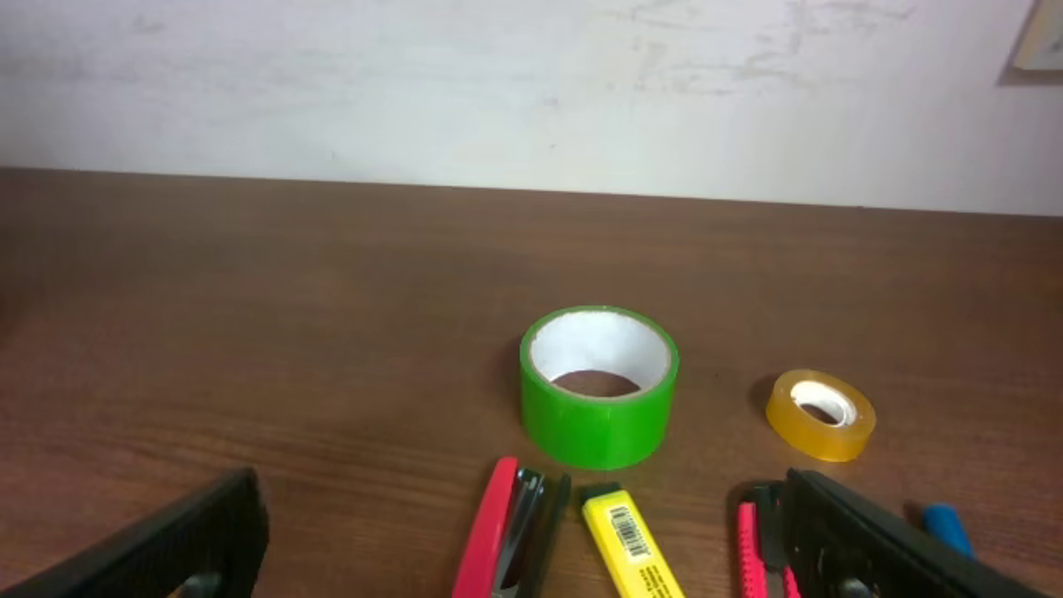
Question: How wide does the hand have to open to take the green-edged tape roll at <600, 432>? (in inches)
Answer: 3.2 in

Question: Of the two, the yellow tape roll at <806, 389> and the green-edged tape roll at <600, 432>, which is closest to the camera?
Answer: the green-edged tape roll

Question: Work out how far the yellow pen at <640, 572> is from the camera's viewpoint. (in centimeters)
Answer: 23.2 cm

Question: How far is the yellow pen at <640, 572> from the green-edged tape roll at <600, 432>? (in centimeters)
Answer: 6.9 cm

